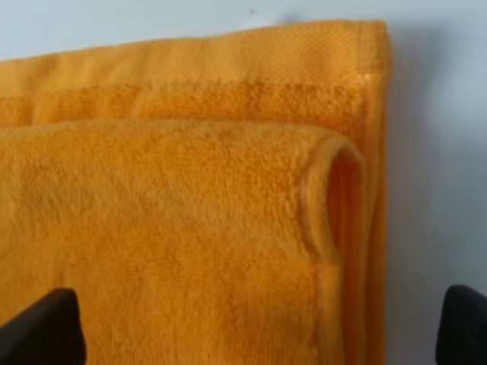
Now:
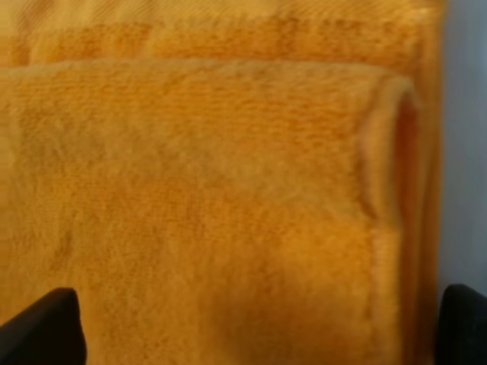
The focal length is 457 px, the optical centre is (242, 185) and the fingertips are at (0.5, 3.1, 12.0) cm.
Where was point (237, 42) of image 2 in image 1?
[212, 103]
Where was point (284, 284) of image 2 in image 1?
[247, 315]
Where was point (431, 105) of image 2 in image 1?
[375, 156]
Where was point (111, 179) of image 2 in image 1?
[100, 224]
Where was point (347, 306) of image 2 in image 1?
[298, 332]
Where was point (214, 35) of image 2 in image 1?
[193, 97]
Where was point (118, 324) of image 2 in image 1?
[103, 356]
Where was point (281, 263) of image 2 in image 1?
[245, 296]
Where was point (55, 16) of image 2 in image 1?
[57, 78]
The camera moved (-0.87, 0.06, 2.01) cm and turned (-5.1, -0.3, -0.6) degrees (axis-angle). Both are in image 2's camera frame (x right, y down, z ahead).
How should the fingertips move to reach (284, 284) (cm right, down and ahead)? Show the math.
Same point in image 1: (247, 315)
Lens distortion: small
Without the rotation = (247, 315) rotated by (5.1, 0.3, 0.6) degrees = (248, 272)
Parallax in x = 248 - 284 = -36 px
Pixels from centre = 248 - 242 = 6 px
Depth = (focal length * move right - pixels from centre * move ahead) / parallax = (457 * (-0.87) - 6 * 2.01) / (-36) = (-397.59 - 12.06) / (-36) = -409.65 / (-36) = 11.4 cm
Right of the camera = (x - centre x) * depth / focal length = (284 - 242) * 11.4 / 457 = 1.0 cm
Down from the camera = (y - centre y) * depth / focal length = (284 - 185) * 11.4 / 457 = 2.5 cm
From the fingertips = (right, down, depth) - fingertips = (1.0, 2.5, 11.4) - (0.5, 3.1, 12.0) = (0.5, -0.6, -0.6) cm
Between the fingers? yes
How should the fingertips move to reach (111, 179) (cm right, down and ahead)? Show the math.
Same point in image 1: (100, 224)
Lens distortion: small
Without the rotation = (100, 224) rotated by (5.1, 0.3, 0.6) degrees = (103, 182)
Parallax in x = 103 - 111 = -8 px, too small to triangulate
Depth by eye ~ 14.3 cm
Right of the camera = (x - centre x) * depth / focal length = (111 - 242) * 14.3 / 457 = -4.1 cm
Down from the camera = (y - centre y) * depth / focal length = (179 - 185) * 14.3 / 457 = -0.2 cm
From the fingertips = (right, down, depth) - fingertips = (-4.1, -0.2, 14.3) - (0.5, 3.1, 12.0) = (-4.6, -3.3, 2.3) cm
Between the fingers? no
